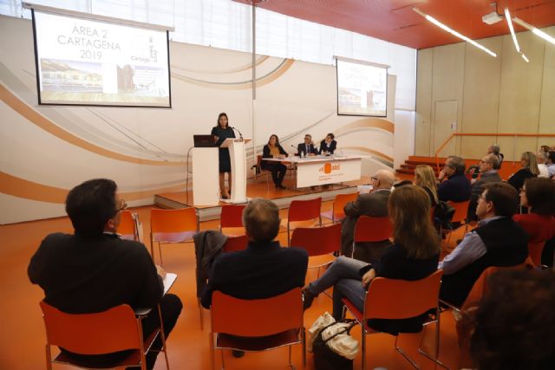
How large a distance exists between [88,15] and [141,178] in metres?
2.89

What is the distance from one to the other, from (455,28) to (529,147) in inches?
157

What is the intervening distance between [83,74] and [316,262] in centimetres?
540

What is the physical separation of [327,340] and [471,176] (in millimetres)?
5379

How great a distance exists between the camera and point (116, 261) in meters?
1.67

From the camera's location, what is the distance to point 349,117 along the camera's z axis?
1068 cm

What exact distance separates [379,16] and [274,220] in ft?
29.1

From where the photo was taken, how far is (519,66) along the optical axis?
11062 mm

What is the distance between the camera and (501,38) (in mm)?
11391

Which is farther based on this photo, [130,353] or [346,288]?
[346,288]

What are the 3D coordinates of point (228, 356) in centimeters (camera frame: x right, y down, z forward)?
(-32, 111, 250)

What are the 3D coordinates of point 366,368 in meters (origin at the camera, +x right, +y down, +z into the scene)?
(0.55, 1.14, 2.38)

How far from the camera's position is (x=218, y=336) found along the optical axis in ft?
6.72

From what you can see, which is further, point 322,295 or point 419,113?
point 419,113

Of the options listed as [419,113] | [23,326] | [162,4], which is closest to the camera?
[23,326]

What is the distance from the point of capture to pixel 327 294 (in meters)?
3.38

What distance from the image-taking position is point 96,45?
6.44 m

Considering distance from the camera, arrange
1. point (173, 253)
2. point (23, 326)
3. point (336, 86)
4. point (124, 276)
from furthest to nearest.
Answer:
point (336, 86) > point (173, 253) > point (23, 326) > point (124, 276)

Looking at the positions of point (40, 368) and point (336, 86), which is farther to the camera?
point (336, 86)

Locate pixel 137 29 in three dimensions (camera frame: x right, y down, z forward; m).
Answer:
(-2.49, -2.76, 6.87)

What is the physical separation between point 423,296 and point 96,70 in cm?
633

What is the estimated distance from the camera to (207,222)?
605 centimetres

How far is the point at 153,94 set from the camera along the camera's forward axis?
23.7 feet
